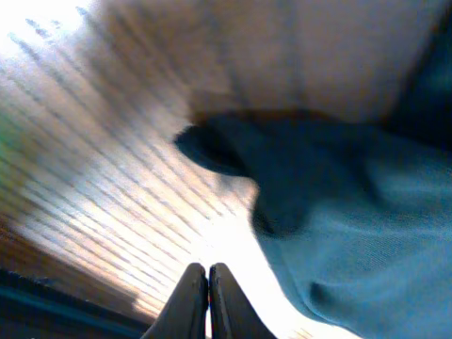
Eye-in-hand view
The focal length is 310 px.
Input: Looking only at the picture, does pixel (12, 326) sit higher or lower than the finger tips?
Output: Lower.
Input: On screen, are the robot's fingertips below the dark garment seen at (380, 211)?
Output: Yes.
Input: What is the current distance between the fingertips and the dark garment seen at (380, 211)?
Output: Approx. 2.7 inches.
